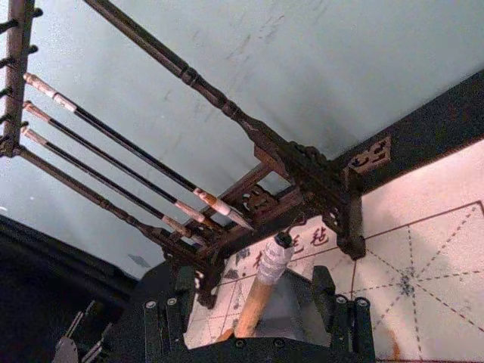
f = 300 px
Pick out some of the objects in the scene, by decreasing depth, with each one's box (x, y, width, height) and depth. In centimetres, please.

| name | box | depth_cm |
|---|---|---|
| dark wooden brush rack | [0, 0, 389, 308] | 26.9 |
| white calligraphy felt mat | [185, 141, 299, 220] | 20.4 |

